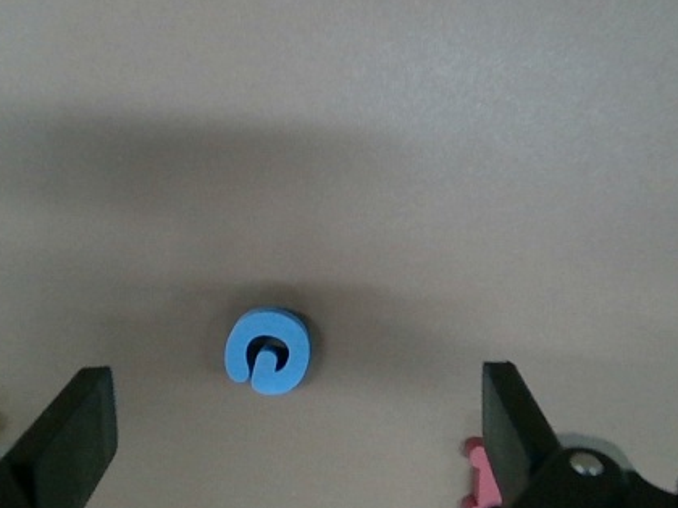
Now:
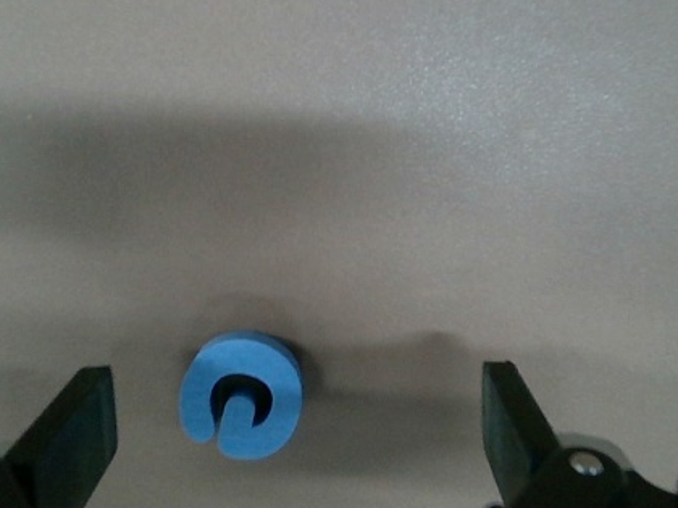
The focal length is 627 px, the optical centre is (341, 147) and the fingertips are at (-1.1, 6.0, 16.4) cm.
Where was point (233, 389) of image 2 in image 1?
[262, 345]
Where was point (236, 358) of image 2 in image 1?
[264, 324]
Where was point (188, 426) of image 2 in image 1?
[230, 370]
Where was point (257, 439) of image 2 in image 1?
[279, 380]
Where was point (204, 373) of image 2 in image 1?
[241, 333]
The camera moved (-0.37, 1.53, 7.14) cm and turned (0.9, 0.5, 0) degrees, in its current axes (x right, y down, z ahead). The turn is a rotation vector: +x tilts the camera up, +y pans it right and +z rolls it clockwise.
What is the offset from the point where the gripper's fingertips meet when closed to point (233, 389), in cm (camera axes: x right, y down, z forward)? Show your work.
Match in image 1: (262, 345)
Lens distortion: small
Without the rotation = (262, 345) rotated by (-0.9, -0.5, 0) degrees = (256, 356)
Disparity in y = 356 - 389 = -33 px
Pixels from centre = 356 - 147 = 209 px
Depth = (focal length * move down - pixels from centre * move ahead) / disparity = (627 * 1.53 - 209 * 7.14) / (-33) = (959.31 - 1492.26) / (-33) = -532.95 / (-33) = 16.2 cm
Right of the camera = (x - centre x) * depth / focal length = (233 - 341) * 16.2 / 627 = -2.8 cm
Down from the camera = (y - centre y) * depth / focal length = (389 - 147) * 16.2 / 627 = 6.3 cm
From the fingertips = (right, down, depth) - fingertips = (-2.8, 6.3, 16.2) - (-1.1, 6.0, 16.4) = (-1.7, 0.3, -0.2) cm
If I closed now, would that point be between the fingertips? yes
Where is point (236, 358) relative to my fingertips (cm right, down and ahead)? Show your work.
Match in image 1: (264, 324)
Lens distortion: small
Without the rotation = (264, 324) rotated by (-0.9, -0.5, 0) degrees = (258, 335)
Disparity in y = 335 - 358 = -23 px
Pixels from centre = 335 - 147 = 188 px
Depth = (focal length * move down - pixels from centre * move ahead) / disparity = (627 * 1.53 - 188 * 7.14) / (-23) = (959.31 - 1342.32) / (-23) = -383.01 / (-23) = 16.7 cm
Right of the camera = (x - centre x) * depth / focal length = (236 - 341) * 16.7 / 627 = -2.8 cm
Down from the camera = (y - centre y) * depth / focal length = (358 - 147) * 16.7 / 627 = 5.6 cm
From the fingertips = (right, down, depth) - fingertips = (-2.8, 5.6, 16.7) - (-1.1, 6.0, 16.4) = (-1.7, -0.4, 0.3) cm
If I closed now, would that point be between the fingertips? yes
